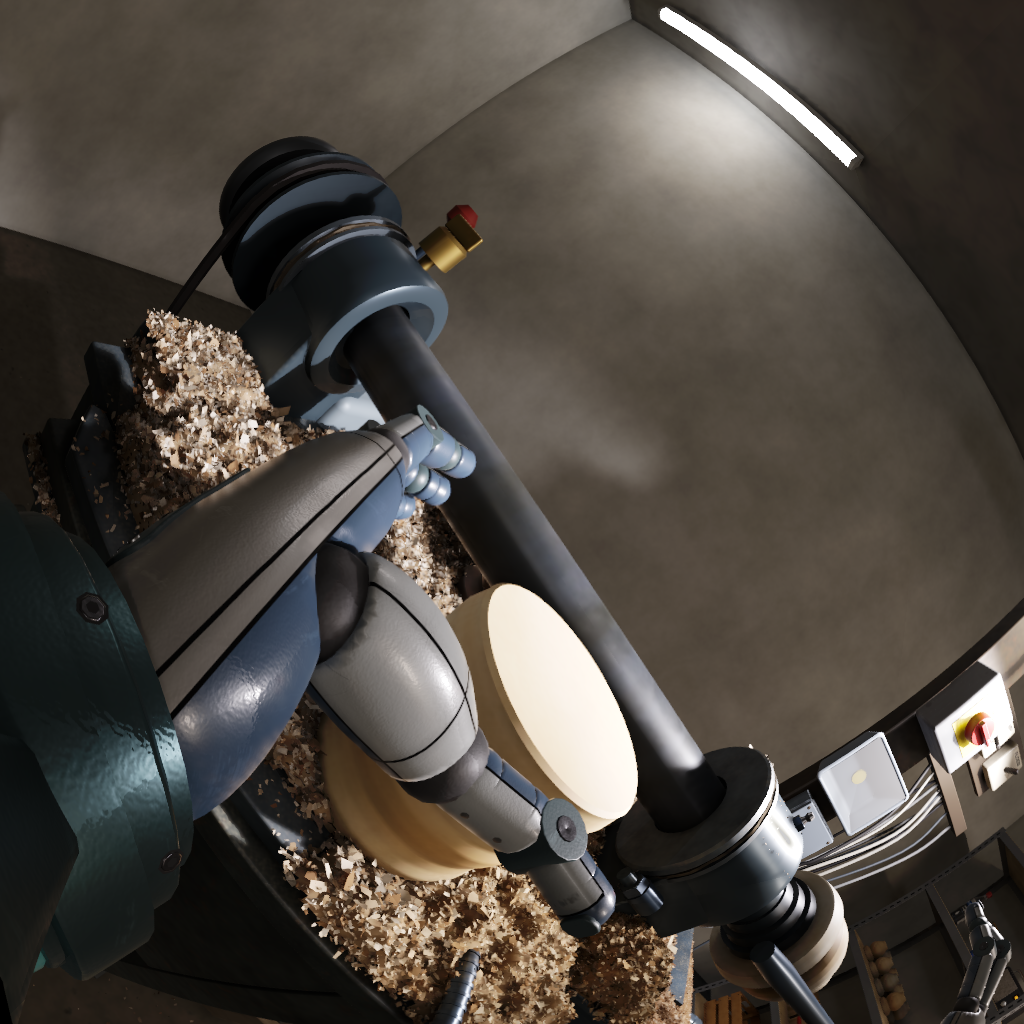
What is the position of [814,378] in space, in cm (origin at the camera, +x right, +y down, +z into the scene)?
(119.8, -52.9, 172.0)

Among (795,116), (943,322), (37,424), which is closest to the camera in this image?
(37,424)

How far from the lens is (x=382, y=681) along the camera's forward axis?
80mm

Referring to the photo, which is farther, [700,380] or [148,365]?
[700,380]

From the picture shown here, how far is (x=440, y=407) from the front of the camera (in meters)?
0.306

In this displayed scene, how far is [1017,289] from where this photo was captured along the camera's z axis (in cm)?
100.6

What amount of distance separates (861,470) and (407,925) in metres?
2.120

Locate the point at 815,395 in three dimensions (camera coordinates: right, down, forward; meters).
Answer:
(1.198, -0.460, 1.724)

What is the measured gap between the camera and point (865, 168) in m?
1.364

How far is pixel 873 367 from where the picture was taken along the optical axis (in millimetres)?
1641

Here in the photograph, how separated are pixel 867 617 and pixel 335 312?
2181 millimetres

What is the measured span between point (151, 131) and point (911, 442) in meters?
3.203

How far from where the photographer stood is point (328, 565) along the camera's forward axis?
8.0cm

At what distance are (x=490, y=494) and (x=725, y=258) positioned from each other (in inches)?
79.36

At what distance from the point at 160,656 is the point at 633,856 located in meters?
0.334

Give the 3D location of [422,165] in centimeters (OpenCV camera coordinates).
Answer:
(-45.1, -174.6, 212.3)

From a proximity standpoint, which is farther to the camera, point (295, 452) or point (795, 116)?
point (795, 116)

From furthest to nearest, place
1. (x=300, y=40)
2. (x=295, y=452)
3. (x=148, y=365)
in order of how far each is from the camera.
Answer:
(x=300, y=40)
(x=148, y=365)
(x=295, y=452)

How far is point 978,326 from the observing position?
1.331 m

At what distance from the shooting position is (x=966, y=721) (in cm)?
44.8

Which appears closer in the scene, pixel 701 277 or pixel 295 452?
pixel 295 452

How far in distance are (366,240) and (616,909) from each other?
46.2cm

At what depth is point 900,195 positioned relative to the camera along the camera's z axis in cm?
129.3
